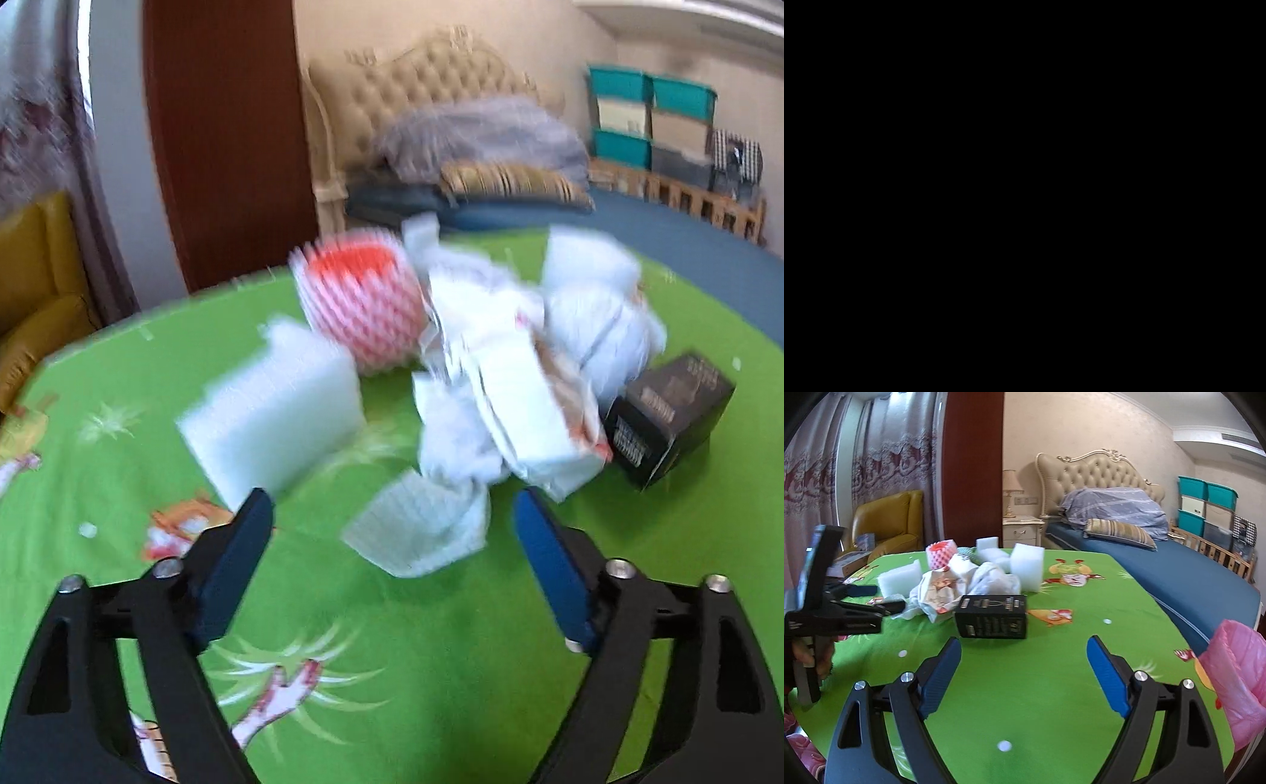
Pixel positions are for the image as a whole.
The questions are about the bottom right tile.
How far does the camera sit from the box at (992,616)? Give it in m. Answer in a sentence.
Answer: In camera coordinates, the box at (992,616) has a depth of 0.202 m.
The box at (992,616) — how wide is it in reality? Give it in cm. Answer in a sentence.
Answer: A grasp on the box at (992,616) requires a jaw opening of about 5.3 cm.
